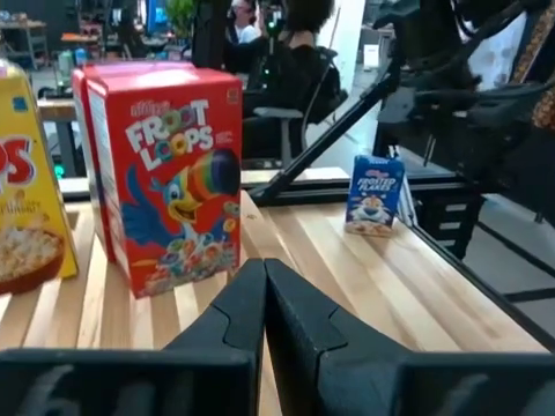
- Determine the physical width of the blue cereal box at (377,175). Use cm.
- Roughly 7.7 cm
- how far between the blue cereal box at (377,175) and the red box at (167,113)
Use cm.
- Roughly 46.6 cm
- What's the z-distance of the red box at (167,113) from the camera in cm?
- Roughly 18.4 cm
